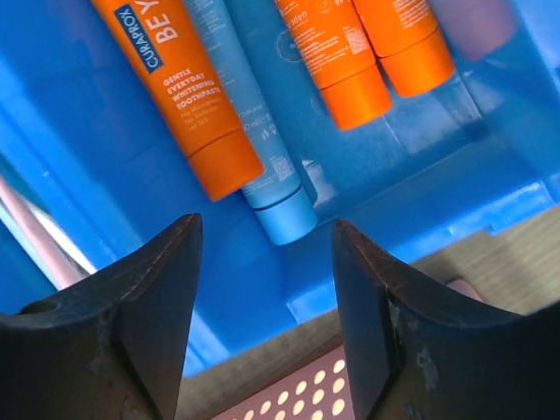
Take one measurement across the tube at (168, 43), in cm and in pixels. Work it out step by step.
Actual size ≈ 3.2 cm
Edge pixels: (133, 66), (193, 28)
Size in the image = √((193 - 133)² + (66 - 28)²) = 71 px
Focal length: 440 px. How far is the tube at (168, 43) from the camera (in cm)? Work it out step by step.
Distance = focal length × actual size / size in the image = 440 × 3.2 / 71 = 19.8 cm
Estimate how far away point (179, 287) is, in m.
0.11
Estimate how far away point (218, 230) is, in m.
0.20
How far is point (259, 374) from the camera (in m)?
0.30
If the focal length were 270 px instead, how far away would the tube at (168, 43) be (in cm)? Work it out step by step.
Distance = focal length × actual size / size in the image = 270 × 3.2 / 71 = 12.2 cm
